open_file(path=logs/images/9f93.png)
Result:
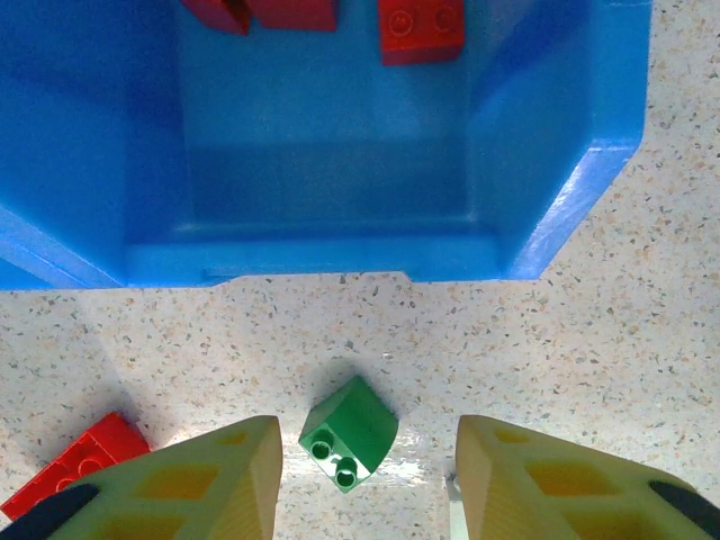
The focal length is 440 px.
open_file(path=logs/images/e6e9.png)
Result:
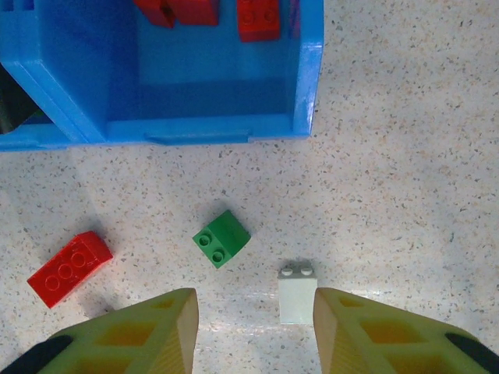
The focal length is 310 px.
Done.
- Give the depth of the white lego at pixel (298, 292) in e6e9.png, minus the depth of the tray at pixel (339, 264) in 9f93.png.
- 96 mm
